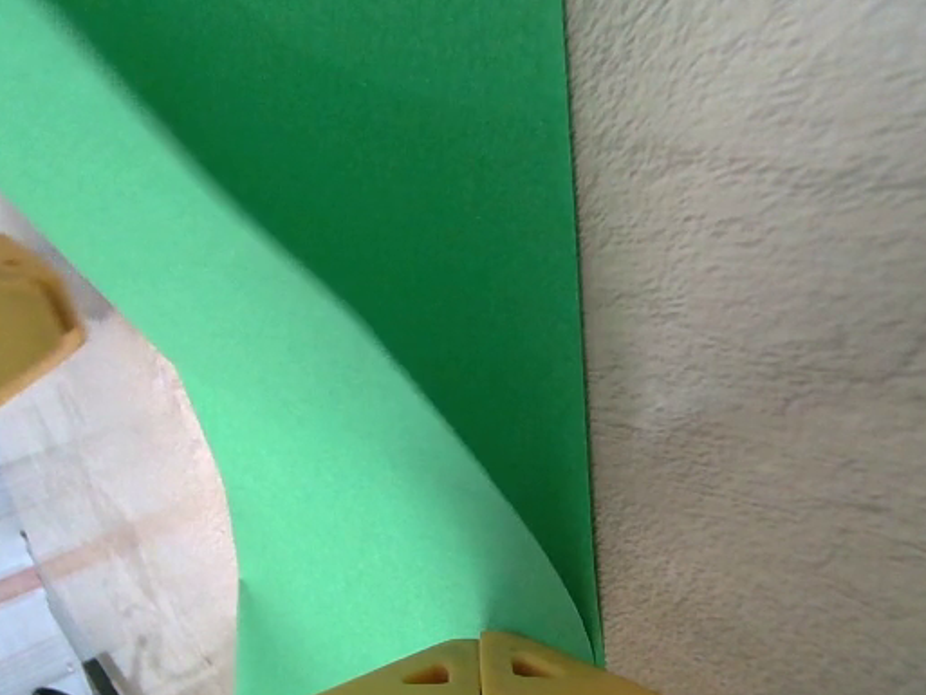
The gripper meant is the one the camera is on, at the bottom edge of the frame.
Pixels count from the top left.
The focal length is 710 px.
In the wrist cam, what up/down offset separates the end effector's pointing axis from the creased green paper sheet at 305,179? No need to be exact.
up 60 millimeters
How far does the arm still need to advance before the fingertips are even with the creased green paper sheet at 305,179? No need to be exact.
15 millimeters
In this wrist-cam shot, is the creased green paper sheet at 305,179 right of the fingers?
no
